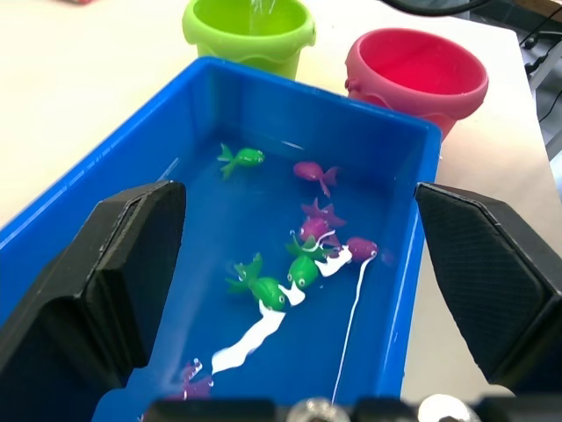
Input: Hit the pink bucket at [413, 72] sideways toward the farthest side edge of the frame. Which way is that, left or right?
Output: Left
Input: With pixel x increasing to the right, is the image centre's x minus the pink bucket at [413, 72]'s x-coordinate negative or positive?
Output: Negative
